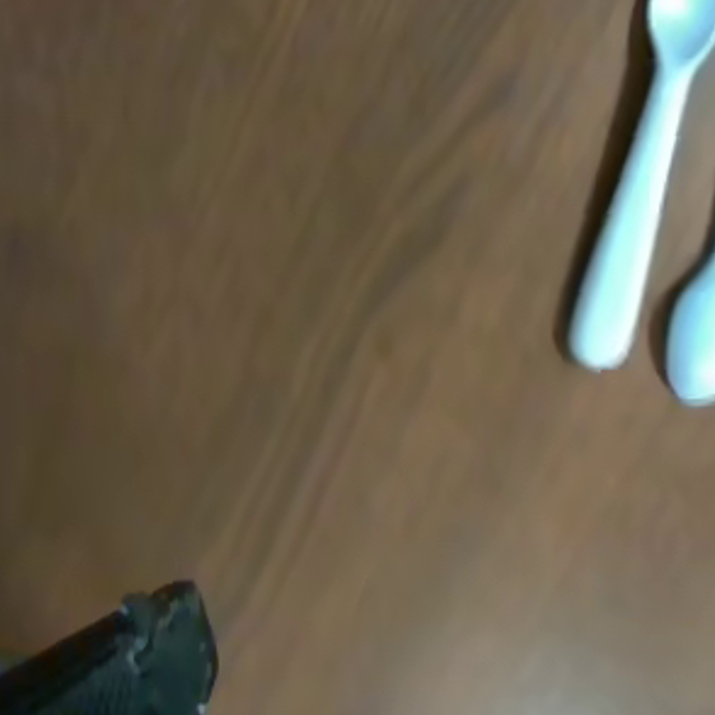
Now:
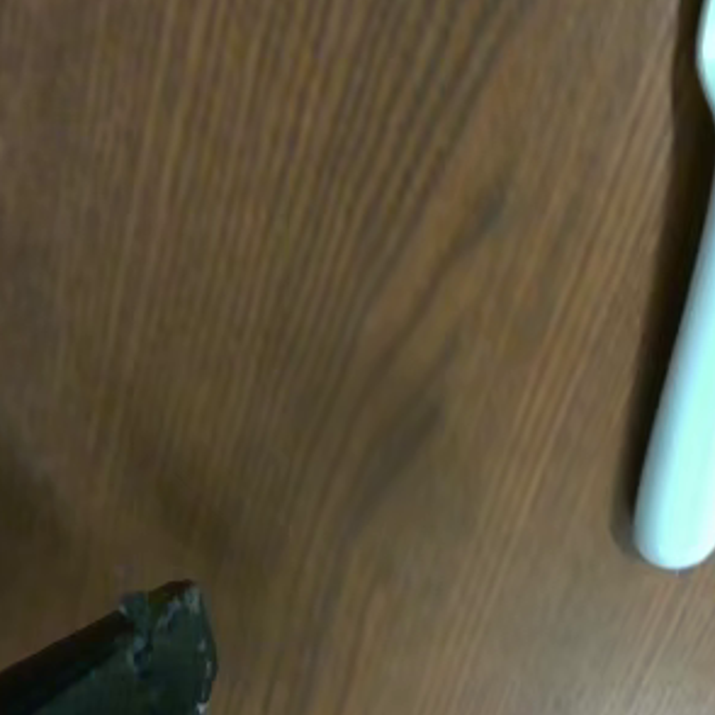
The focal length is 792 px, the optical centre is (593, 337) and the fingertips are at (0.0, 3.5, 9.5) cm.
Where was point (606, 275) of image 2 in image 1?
[572, 150]
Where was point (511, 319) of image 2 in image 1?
[505, 171]
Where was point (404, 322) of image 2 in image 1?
[432, 162]
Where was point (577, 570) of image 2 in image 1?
[525, 363]
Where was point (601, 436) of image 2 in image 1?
[555, 263]
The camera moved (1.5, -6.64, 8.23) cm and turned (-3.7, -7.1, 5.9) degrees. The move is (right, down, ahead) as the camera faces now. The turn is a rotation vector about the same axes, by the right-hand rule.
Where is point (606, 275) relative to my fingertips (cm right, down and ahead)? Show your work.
Same point in image 1: (572, 150)
Lens distortion: small
Without the rotation = (572, 150) rotated by (3.7, 7.1, -5.9) degrees = (649, 93)
Disparity in y = 93 - 275 = -182 px
Pixels from centre = 93 - 337 = -244 px
Depth = (focal length · move down - pixels from centre · move ahead) / disparity = (792 · (-6.64) - (-244) · 8.23) / (-182) = (-5258.88 - (-2008.12)) / (-182) = -3250.76 / (-182) = 17.9 cm
Right of the camera = (x - centre x) · depth / focal length = (606 - 593) · 17.9 / 792 = 0.3 cm
Down from the camera = (y - centre y) · depth / focal length = (275 - 337) · 17.9 / 792 = -1.4 cm
From the fingertips = (right, down, depth) - fingertips = (0.3, -1.4, 17.9) - (0.0, 3.5, 9.5) = (0.3, -4.9, 8.4) cm
Would the fingertips close on that exact spot? no
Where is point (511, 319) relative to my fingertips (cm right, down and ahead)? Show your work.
Same point in image 1: (505, 171)
Lens distortion: small
Without the rotation = (505, 171) rotated by (3.7, 7.1, -5.9) degrees = (583, 123)
Disparity in y = 123 - 319 = -196 px
Pixels from centre = 123 - 337 = -214 px
Depth = (focal length · move down - pixels from centre · move ahead) / disparity = (792 · (-6.64) - (-214) · 8.23) / (-196) = (-5258.88 - (-1761.22)) / (-196) = -3497.66 / (-196) = 17.8 cm
Right of the camera = (x - centre x) · depth / focal length = (511 - 593) · 17.8 / 792 = -1.8 cm
Down from the camera = (y - centre y) · depth / focal length = (319 - 337) · 17.8 / 792 = -0.4 cm
From the fingertips = (right, down, depth) - fingertips = (-1.8, -0.4, 17.8) - (0.0, 3.5, 9.5) = (-1.8, -3.9, 8.3) cm
Would the fingertips close on that exact spot? no
